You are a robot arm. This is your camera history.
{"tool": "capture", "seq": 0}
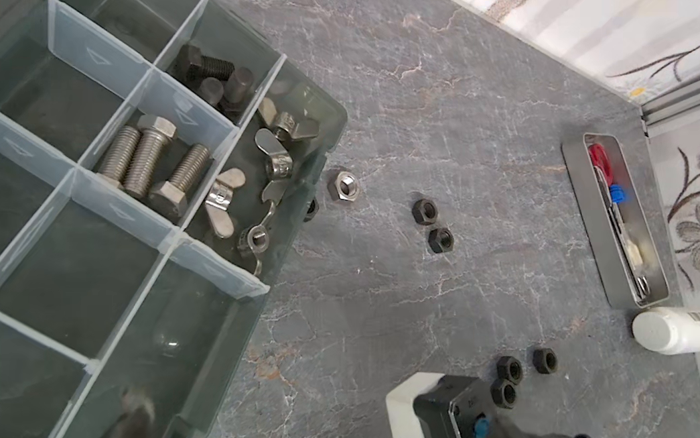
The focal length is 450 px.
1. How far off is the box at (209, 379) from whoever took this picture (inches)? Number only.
10.9
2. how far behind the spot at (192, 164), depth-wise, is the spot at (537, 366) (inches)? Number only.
6.6
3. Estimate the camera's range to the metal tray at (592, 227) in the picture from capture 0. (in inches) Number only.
22.5
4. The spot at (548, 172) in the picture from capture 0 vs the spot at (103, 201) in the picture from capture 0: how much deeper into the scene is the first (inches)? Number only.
12.5
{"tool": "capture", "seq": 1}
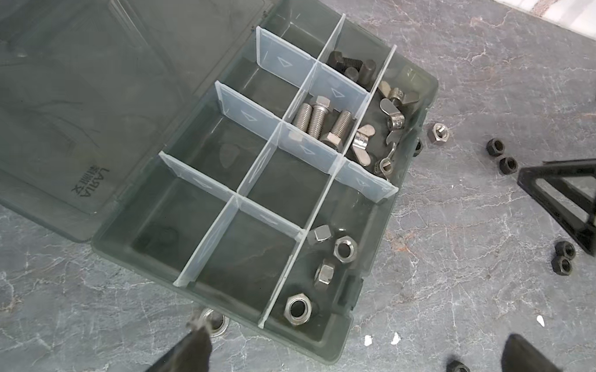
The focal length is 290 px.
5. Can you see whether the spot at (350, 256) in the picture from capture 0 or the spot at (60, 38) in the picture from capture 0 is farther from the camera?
spot at (350, 256) in the picture from capture 0
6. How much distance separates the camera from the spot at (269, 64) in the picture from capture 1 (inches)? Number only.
13.0
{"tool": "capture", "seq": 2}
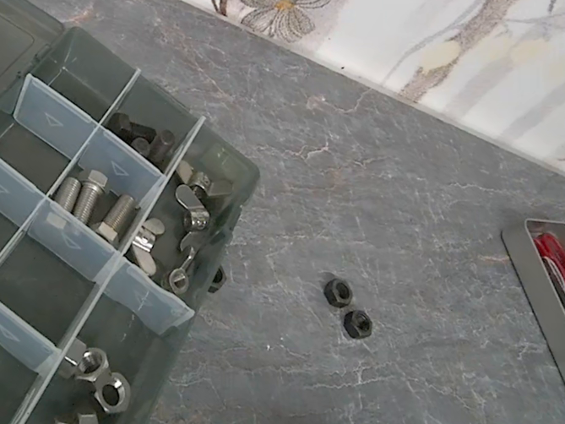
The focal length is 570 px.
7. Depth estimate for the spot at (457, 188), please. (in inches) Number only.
28.6
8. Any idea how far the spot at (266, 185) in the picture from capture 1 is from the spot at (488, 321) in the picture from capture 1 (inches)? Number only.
11.1
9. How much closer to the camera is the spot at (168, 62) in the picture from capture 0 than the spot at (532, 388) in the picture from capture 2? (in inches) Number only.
13.9
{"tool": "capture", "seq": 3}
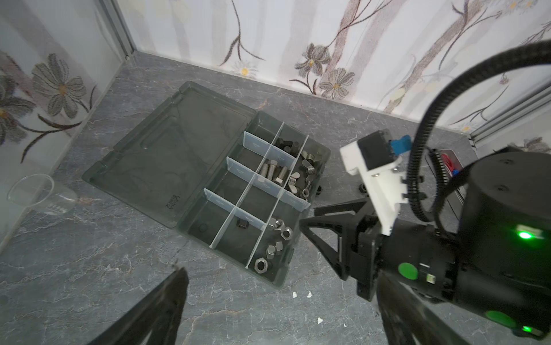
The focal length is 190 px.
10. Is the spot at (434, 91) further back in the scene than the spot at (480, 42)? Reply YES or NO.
YES
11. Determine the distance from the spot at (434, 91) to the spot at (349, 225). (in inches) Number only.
26.0
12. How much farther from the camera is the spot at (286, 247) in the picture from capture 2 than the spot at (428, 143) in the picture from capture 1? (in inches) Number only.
7.3
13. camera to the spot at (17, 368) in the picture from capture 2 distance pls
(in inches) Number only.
13.7
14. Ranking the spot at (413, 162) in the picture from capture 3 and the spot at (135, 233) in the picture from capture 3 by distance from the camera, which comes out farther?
spot at (135, 233) in the picture from capture 3
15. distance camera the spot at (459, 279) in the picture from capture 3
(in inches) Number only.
5.9
